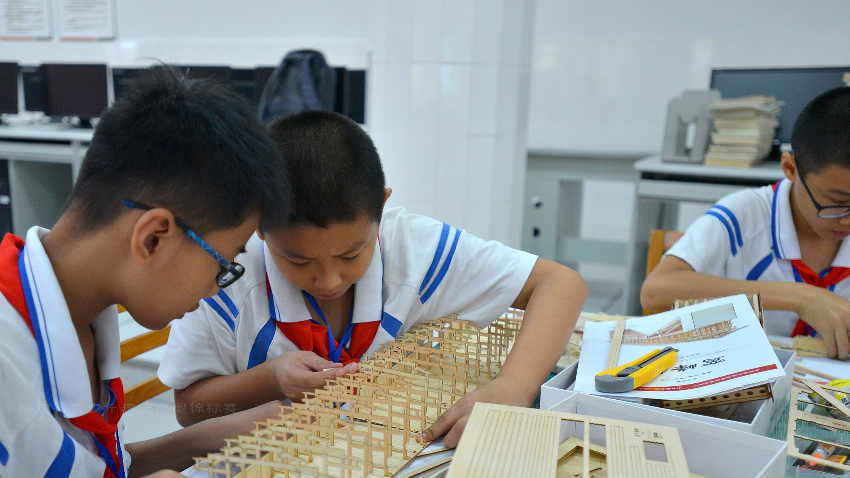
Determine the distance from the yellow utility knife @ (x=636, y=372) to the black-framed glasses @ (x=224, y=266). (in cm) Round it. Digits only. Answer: 47
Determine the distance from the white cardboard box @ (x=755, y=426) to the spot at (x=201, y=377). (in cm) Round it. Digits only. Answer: 72
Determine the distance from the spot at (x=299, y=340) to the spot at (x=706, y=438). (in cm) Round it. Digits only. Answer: 56
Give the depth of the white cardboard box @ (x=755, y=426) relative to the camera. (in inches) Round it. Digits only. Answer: 37
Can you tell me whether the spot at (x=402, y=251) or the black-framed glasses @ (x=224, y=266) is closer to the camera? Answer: black-framed glasses @ (x=224, y=266)
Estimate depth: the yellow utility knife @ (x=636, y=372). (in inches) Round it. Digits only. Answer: 41
